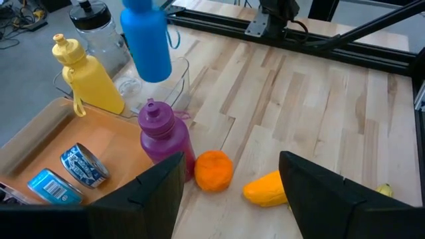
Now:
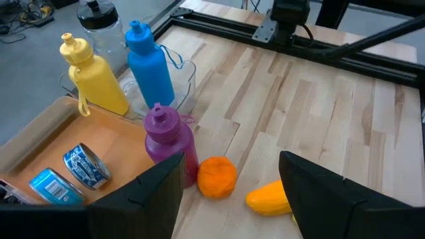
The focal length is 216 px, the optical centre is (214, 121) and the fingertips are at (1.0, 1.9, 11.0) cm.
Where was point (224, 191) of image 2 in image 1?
[221, 184]
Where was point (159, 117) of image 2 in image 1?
[152, 112]
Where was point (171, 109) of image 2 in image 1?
[165, 105]
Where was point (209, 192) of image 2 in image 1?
[206, 185]
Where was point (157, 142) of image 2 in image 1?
[152, 137]
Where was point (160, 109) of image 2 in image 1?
[153, 104]
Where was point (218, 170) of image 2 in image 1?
[214, 163]
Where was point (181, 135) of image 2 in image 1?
[176, 129]
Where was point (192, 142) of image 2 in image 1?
[187, 137]
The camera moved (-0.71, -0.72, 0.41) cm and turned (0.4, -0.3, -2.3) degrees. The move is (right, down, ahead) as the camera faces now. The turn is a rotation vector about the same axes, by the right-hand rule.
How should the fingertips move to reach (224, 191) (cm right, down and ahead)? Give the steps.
Same point in image 1: (221, 184)
Lens distortion: small
Without the rotation = (221, 184) rotated by (-0.4, 0.3, 2.3) degrees = (220, 186)
Disparity in y = 186 - 191 = -5 px, too small to triangulate
Depth by eye ~ 35.4 cm
Right of the camera = (x - centre x) * depth / focal length = (224 - 214) * 35.4 / 216 = 1.6 cm
Down from the camera = (y - centre y) * depth / focal length = (191 - 121) * 35.4 / 216 = 11.5 cm
Offset = (right, down, depth) - fingertips = (1.6, 11.5, 35.4) - (1.0, 1.9, 11.0) = (0.6, 9.6, 24.4) cm
Would closing now pinch that exact spot? no
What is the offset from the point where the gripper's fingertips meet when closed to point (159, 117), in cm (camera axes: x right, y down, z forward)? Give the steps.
Same point in image 1: (152, 112)
Lens distortion: small
Without the rotation = (152, 112) rotated by (-0.4, 0.3, 2.3) degrees = (154, 111)
Disparity in y = 111 - 117 = -6 px, too small to triangulate
Depth by eye ~ 26.4 cm
Right of the camera = (x - centre x) * depth / focal length = (159 - 214) * 26.4 / 216 = -6.7 cm
Down from the camera = (y - centre y) * depth / focal length = (117 - 121) * 26.4 / 216 = -0.5 cm
Offset = (right, down, depth) - fingertips = (-6.7, -0.5, 26.4) - (1.0, 1.9, 11.0) = (-7.7, -2.4, 15.4) cm
Would closing now pinch that exact spot? no
